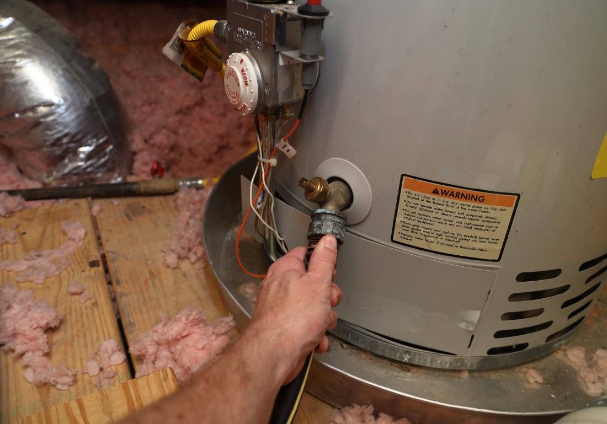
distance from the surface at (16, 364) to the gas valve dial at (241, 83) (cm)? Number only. 40.8
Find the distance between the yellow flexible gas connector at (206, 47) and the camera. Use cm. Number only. 68.6
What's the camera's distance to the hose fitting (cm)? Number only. 61.8
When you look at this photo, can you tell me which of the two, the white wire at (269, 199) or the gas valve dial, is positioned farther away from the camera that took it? white wire
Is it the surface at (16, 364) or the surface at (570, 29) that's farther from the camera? surface at (16, 364)
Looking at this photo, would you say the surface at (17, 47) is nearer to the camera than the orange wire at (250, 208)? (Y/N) N
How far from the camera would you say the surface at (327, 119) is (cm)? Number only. 61.7
